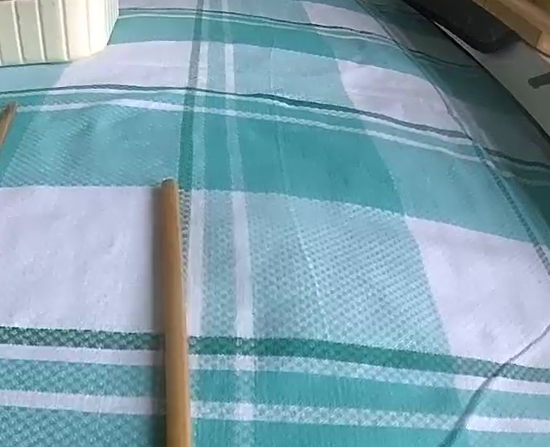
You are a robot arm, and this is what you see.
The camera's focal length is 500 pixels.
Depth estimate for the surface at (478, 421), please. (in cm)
14.9 cm
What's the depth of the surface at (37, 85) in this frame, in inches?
10.5 in
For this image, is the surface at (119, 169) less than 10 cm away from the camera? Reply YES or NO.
NO
